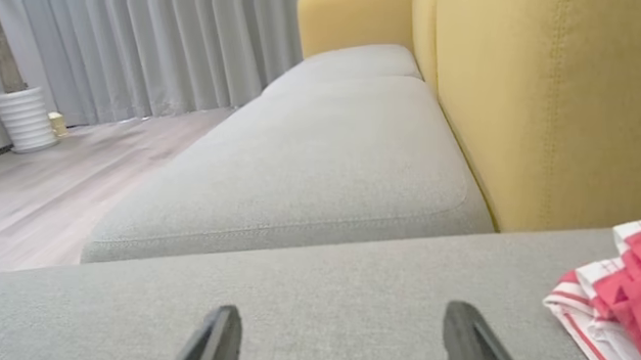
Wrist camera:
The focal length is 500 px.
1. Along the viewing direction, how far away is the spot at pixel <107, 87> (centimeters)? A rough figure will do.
It's roughly 408 cm from the lens.
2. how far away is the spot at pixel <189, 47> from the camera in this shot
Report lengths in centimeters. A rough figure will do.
It's roughly 393 cm from the lens.
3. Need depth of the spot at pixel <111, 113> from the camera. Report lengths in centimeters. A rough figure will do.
Its depth is about 415 cm.
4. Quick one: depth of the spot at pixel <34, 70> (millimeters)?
The depth is 3841 mm.
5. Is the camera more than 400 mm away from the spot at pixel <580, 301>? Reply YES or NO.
NO
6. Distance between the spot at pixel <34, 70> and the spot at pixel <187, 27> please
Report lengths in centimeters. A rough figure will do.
Close to 114 cm.
